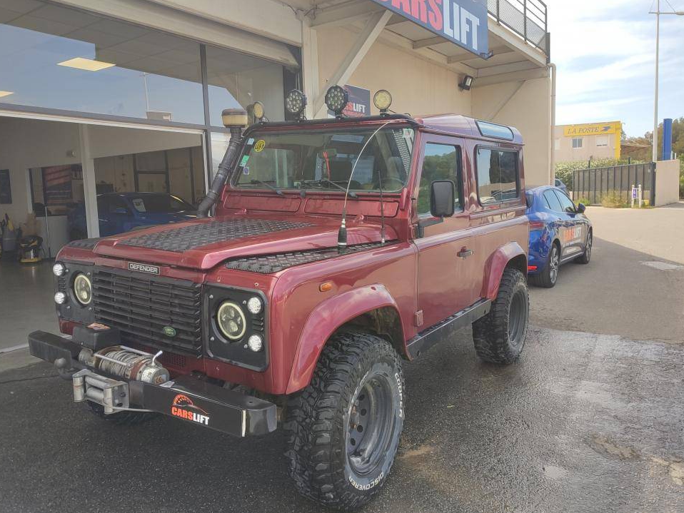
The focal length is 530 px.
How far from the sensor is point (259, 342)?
223cm

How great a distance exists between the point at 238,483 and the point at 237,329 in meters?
1.09

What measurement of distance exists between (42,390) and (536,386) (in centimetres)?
403

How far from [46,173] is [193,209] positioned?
4337mm

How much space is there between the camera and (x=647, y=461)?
10.3 ft

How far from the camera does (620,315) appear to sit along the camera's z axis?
6.53 meters

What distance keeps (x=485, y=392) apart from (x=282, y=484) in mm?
1975

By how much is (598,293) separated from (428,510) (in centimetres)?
610

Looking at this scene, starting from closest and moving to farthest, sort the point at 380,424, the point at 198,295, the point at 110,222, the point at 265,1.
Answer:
the point at 198,295 → the point at 380,424 → the point at 265,1 → the point at 110,222

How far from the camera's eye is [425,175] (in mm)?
3455

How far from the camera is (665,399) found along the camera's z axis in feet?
13.2

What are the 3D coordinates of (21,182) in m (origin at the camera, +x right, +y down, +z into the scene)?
(-8.24, -1.91, 13.42)

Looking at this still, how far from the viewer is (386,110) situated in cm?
355

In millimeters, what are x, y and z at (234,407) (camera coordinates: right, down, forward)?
(-434, 611, 2132)

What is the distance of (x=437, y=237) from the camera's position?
351 cm

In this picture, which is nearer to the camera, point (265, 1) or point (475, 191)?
point (475, 191)

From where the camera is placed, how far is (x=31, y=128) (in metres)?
13.0

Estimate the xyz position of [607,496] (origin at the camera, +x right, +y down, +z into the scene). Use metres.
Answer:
(1.38, 1.26, 2.78)

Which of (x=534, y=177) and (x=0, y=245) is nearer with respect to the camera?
(x=0, y=245)

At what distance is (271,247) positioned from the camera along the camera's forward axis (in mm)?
2680

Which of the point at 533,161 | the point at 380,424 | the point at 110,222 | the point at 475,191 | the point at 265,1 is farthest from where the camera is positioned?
the point at 533,161

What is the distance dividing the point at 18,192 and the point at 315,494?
14.0 meters

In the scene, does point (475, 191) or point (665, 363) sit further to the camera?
point (665, 363)
